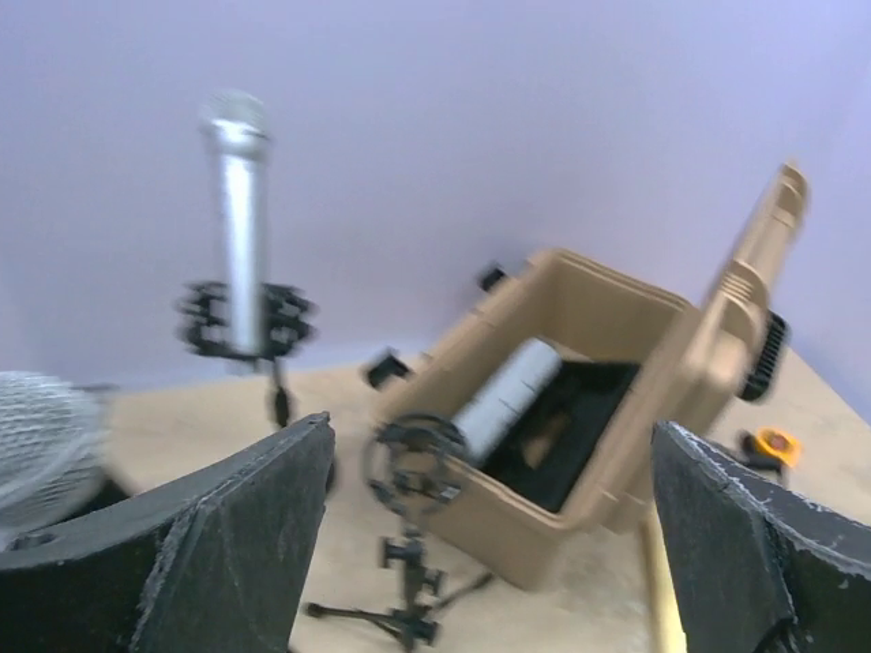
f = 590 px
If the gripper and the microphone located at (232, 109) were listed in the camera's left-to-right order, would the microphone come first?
yes

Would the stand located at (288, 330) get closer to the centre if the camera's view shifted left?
yes

